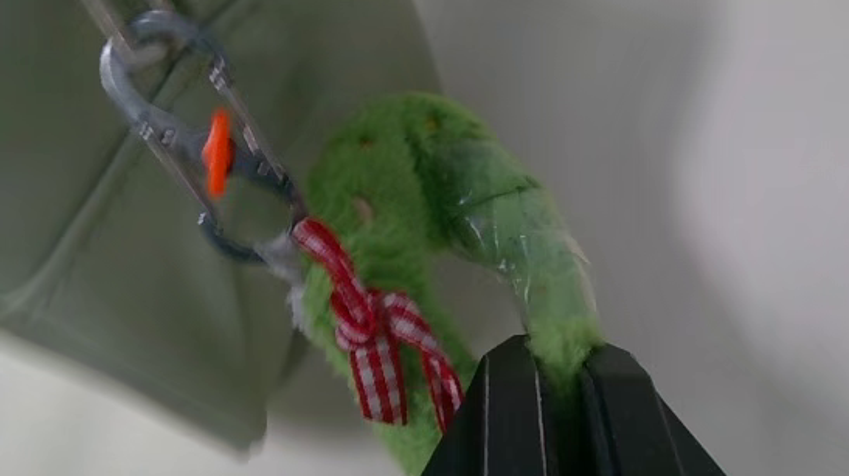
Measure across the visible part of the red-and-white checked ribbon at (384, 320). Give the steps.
Physical span: about 1.3 cm
Opposite edges: (337, 339), (416, 308)
Span in the image = sqrt((416 - 337)^2 + (339 - 308)^2) = 85 px
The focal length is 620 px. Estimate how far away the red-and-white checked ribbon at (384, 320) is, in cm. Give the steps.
Depth = focal length * physical span / span in the image = 620 * 1.3 / 85 = 9.5 cm
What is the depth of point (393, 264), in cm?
9.8
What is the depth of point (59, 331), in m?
0.096
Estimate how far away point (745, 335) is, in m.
0.126
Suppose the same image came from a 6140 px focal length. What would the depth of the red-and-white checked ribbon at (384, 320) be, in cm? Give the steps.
Depth = focal length * physical span / span in the image = 6140 * 1.3 / 85 = 93.9 cm
